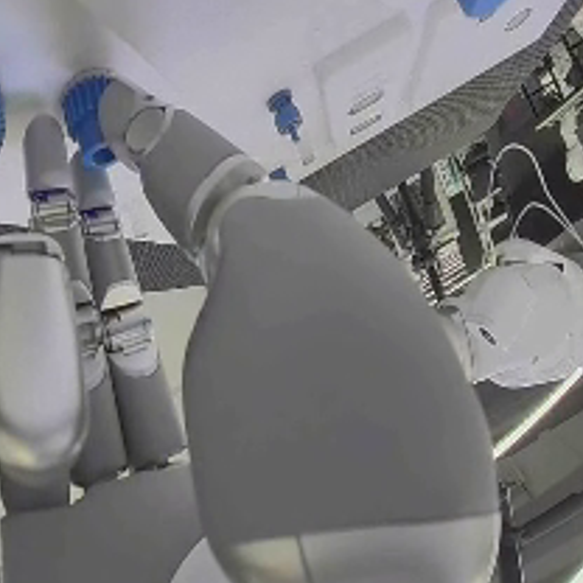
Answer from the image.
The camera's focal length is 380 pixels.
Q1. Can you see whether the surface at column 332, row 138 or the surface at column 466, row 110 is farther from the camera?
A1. The surface at column 466, row 110 is deeper.

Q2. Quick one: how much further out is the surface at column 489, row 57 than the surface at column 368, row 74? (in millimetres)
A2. The surface at column 489, row 57 sits 71 mm further back.

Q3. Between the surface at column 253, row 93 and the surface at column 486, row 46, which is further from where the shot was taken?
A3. The surface at column 486, row 46 is the farther one.

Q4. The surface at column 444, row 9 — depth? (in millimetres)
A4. Somewhere near 174 mm.

